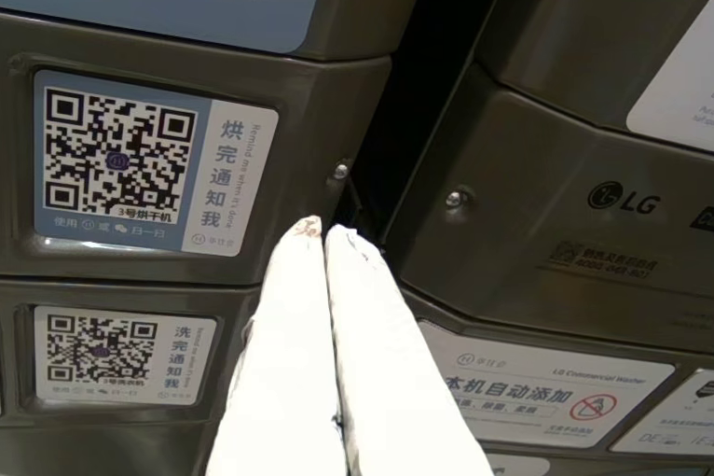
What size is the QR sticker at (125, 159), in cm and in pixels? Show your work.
True size: about 6.1 cm
Edge pixels: (44, 146), (187, 169)
Size in pixels = sqrt((187 - 44)^2 + (169 - 146)^2) = 145 px
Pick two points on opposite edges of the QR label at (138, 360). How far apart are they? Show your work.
True size: about 9.7 cm
Edge pixels: (39, 353), (205, 365)
Size in pixels = sqrt((205 - 39)^2 + (365 - 353)^2) = 166 px
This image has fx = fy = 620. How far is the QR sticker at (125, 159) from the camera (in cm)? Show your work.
Distance = focal length * true size / size in pixels = 620 * 6.1 / 145 = 26.1 cm
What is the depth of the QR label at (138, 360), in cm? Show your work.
Distance = focal length * true size / size in pixels = 620 * 9.7 / 166 = 36.2 cm
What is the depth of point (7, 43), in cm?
22.3
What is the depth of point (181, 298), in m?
0.33
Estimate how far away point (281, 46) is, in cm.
24.0
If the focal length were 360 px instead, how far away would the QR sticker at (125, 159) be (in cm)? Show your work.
Distance = focal length * true size / size in pixels = 360 * 6.1 / 145 = 15.1 cm
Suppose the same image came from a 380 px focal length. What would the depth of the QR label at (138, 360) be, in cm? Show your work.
Distance = focal length * true size / size in pixels = 380 * 9.7 / 166 = 22.2 cm
